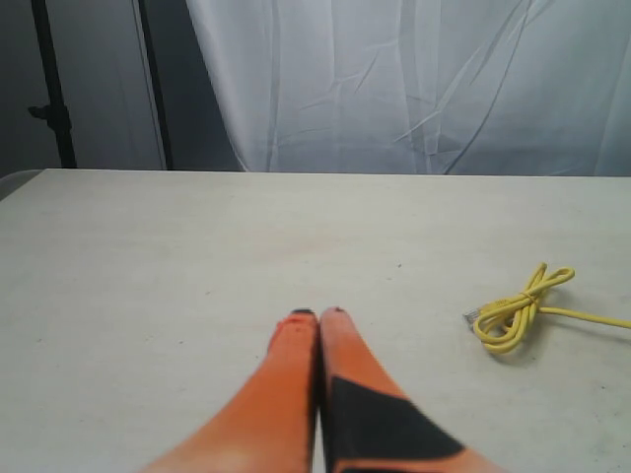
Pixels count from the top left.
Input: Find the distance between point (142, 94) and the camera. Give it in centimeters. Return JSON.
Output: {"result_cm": 95.5}
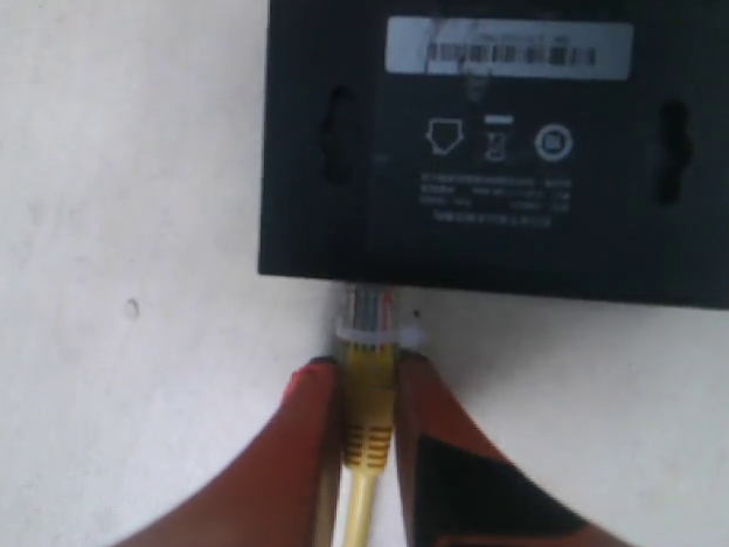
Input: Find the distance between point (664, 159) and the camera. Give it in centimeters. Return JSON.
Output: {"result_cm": 9.2}
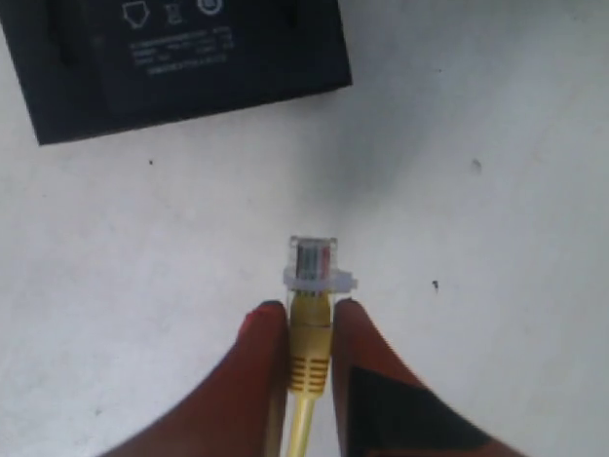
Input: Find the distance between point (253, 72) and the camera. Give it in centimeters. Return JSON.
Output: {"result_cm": 12.2}
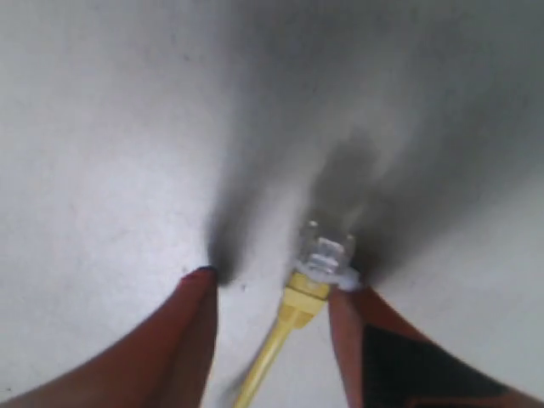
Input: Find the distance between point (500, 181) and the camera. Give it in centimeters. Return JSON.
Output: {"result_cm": 10.2}
